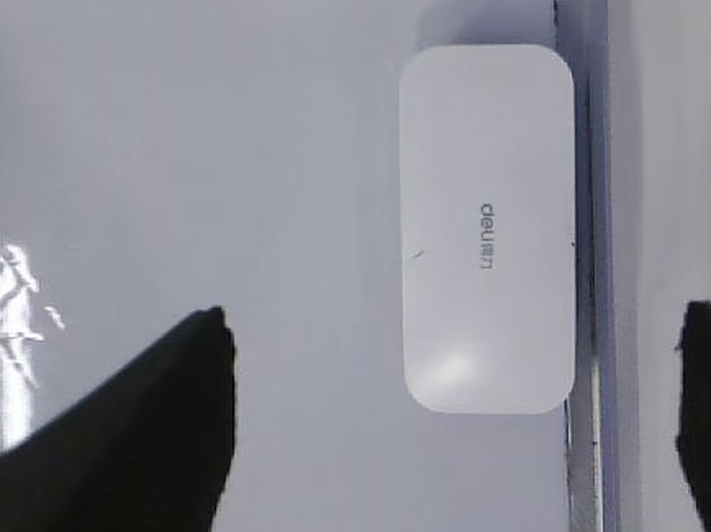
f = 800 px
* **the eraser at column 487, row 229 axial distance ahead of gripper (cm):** 13.9
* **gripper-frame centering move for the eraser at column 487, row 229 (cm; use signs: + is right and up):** 1.4, -5.0
